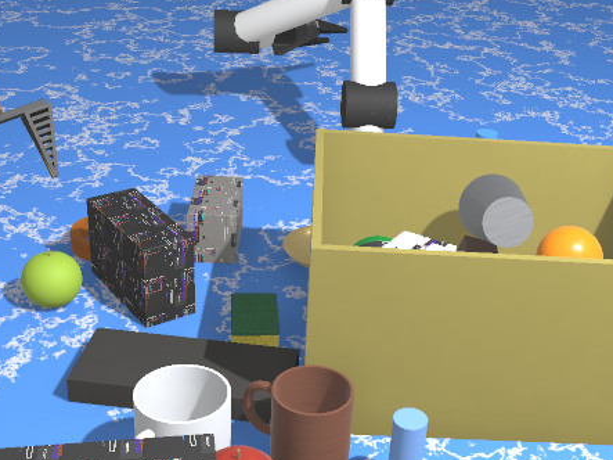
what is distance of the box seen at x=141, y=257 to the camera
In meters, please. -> Around 1.129 m.
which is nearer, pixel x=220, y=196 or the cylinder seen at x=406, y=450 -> The cylinder seen at x=406, y=450 is the nearer one.
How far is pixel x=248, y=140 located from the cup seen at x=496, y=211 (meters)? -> Approximately 0.743 m.
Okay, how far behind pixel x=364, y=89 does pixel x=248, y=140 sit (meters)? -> Approximately 0.232 m.
